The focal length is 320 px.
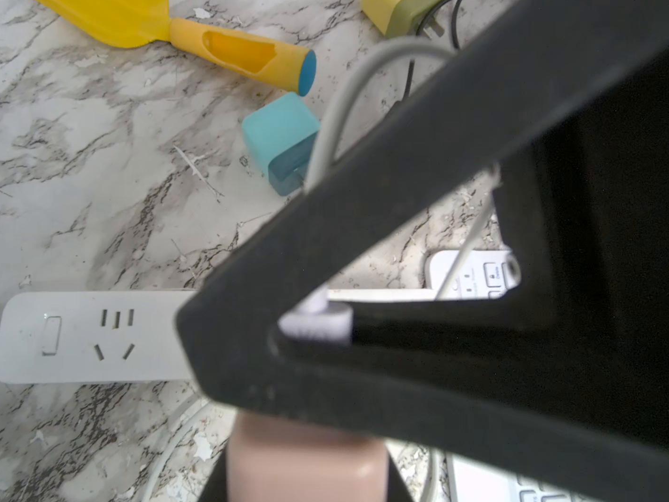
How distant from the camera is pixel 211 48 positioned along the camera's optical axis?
8.04 inches

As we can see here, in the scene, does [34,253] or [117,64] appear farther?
[117,64]

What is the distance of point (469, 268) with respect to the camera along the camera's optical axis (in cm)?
21.3

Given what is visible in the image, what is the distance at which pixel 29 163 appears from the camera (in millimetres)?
178

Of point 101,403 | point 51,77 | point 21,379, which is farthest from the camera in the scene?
point 51,77

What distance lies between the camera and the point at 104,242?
17.6 centimetres

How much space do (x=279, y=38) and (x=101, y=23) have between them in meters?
0.124

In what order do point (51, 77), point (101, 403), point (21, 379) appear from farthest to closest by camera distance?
point (51, 77) → point (101, 403) → point (21, 379)

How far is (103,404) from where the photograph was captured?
157 mm

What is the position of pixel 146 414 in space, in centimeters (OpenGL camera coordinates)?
(-10.2, -8.3, -16.1)

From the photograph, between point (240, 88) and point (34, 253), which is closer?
point (34, 253)

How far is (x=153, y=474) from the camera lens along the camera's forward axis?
15.2 centimetres

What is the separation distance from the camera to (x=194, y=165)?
197 mm

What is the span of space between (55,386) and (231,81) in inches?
8.10

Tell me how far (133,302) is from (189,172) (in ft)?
0.282

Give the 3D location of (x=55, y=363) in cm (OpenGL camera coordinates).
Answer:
(-13.2, -5.0, -13.6)

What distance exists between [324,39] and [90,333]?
237mm

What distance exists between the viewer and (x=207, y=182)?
196 millimetres

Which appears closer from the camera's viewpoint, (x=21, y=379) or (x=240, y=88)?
(x=21, y=379)

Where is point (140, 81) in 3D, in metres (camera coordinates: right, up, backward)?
(-0.134, 0.109, -0.204)

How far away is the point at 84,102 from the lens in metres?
0.193

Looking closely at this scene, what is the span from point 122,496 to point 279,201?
0.171m

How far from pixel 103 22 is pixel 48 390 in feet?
0.733
